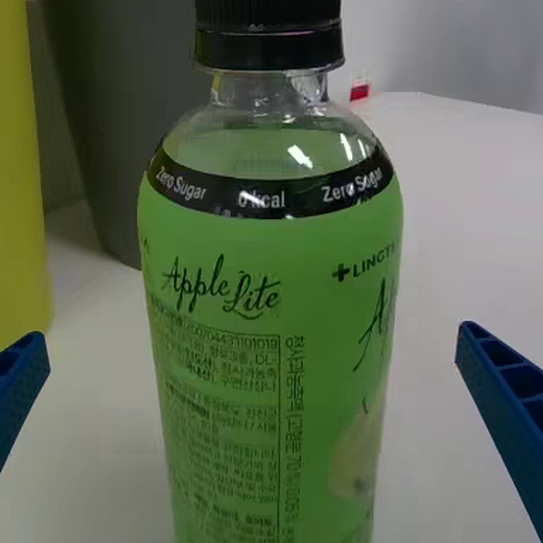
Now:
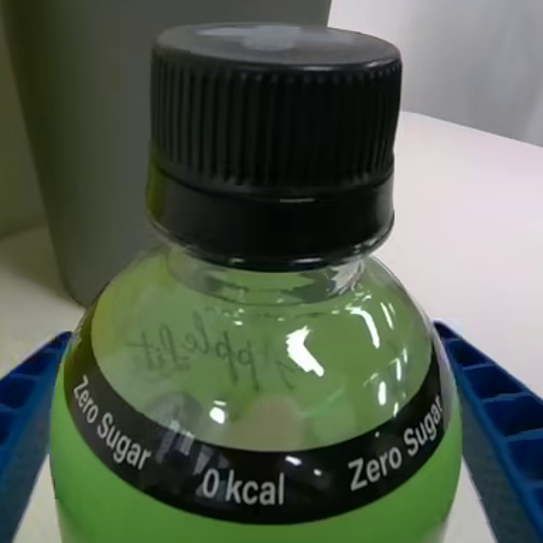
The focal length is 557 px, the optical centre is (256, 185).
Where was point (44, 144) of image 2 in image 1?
[83, 117]
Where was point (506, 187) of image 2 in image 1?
[502, 148]
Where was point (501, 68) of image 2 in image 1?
[500, 46]
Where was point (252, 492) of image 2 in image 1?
moved
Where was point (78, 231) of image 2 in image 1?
[115, 191]
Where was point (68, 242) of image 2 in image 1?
[107, 203]
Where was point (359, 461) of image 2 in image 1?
moved
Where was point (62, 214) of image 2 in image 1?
[101, 178]
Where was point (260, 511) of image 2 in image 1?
moved
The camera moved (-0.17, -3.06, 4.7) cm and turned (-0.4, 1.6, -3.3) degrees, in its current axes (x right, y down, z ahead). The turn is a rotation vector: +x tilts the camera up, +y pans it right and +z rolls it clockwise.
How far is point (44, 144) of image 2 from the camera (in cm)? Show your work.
Same point in image 1: (83, 117)
Lens distortion: small
Corrected for the turn = (83, 117) rotated by (0.4, -1.6, 3.3) degrees = (70, 102)
Parallax in y = 102 − 144 = -42 px
Pixels from centre = 102 − 185 = -83 px
Depth = (focal length × move down − pixels from centre × move ahead) ÷ parallax = (557 × (-3.06) − (-83) × 4.7) ÷ (-42) = (-1704.42 − (-390.1)) ÷ (-42) = -1314.32 ÷ (-42) = 31.3 cm
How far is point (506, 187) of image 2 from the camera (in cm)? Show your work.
Same point in image 1: (502, 148)
Lens distortion: small
Corrected for the turn = (502, 148) rotated by (0.4, -1.6, 3.3) degrees = (486, 158)
Parallax in y = 158 − 187 = -29 px
Pixels from centre = 158 − 185 = -27 px
Depth = (focal length × move down − pixels from centre × move ahead) ÷ parallax = (557 × (-3.06) − (-27) × 4.7) ÷ (-29) = (-1704.42 − (-126.9)) ÷ (-29) = -1577.52 ÷ (-29) = 54.4 cm
